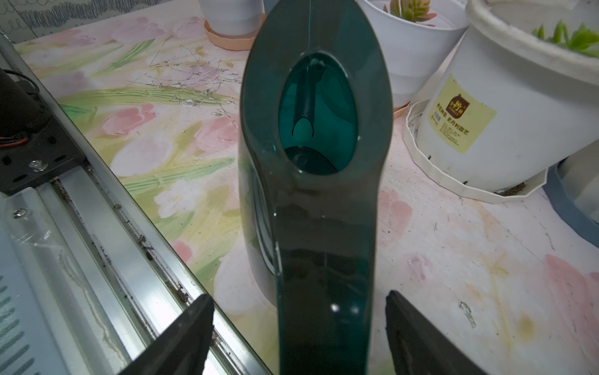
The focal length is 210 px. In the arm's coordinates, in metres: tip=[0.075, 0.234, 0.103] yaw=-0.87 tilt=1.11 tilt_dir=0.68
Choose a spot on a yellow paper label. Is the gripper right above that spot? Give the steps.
Yellow paper label: at (460, 116)
Where the gripper would land: (298, 303)
Error right in the image ~ 0.161 m
Error up in the image ~ 0.160 m
Image right, in the arm's axes = (cos(yaw), sin(yaw)) = (cos(-0.87), sin(-0.87)) = (0.645, -0.764)
Image up, in the arm's axes = (-sin(yaw), cos(yaw)) = (0.764, 0.645)
Move = error right * image right + error up * image up = 0.161 * (0.645, -0.764) + 0.160 * (0.764, 0.645) = (0.226, -0.020) m
Target = tip + move = (0.075, 0.234) + (0.226, -0.020) = (0.301, 0.214) m
Distance to move = sqrt(0.226**2 + (-0.020)**2) = 0.227 m
Lined up (within 0.02 m)? 0.227 >= 0.02, so no
